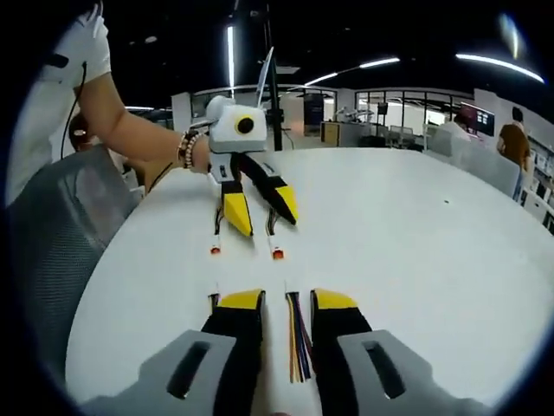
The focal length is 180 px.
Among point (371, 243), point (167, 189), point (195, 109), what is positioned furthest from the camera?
point (195, 109)

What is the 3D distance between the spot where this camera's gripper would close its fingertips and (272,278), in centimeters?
2.8

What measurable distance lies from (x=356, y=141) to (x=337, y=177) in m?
4.645

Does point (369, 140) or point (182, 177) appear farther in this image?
point (369, 140)

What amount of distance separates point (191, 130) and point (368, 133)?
16.297 feet

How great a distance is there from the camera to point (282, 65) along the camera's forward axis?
12.829 ft

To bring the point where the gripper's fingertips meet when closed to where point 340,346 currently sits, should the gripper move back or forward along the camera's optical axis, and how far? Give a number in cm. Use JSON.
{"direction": "back", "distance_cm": 7.5}

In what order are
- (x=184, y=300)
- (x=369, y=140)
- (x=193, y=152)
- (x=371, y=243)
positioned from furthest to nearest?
(x=369, y=140) > (x=193, y=152) > (x=371, y=243) > (x=184, y=300)

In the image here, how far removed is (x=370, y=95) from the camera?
468.6 cm

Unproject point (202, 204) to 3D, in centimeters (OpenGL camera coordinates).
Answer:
(-13.0, 1.0, -27.5)

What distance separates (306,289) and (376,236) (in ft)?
0.353

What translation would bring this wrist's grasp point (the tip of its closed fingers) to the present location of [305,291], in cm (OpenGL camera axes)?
(0.5, -0.8, -0.5)

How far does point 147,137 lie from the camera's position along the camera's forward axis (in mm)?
240

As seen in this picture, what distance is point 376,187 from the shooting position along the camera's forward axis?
31.1 centimetres

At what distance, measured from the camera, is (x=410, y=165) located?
47.9 centimetres

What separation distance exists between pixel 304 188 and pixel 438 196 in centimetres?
28.8

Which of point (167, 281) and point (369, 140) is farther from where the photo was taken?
point (369, 140)

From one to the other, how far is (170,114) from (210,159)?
6.465 metres

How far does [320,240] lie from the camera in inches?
7.43

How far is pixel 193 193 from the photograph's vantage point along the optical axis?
0.320 metres

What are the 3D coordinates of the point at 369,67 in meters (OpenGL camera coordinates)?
(2.318, 3.904, -3.409)

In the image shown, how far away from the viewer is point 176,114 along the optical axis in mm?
4559

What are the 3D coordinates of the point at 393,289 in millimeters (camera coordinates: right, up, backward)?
(92, -65, -123)

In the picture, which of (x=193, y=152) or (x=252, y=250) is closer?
(x=252, y=250)

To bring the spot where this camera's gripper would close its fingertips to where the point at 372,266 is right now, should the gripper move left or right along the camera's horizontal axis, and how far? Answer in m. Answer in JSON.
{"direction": "right", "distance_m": 0.071}

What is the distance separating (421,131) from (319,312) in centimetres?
569.5

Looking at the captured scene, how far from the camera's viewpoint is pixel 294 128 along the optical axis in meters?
5.431
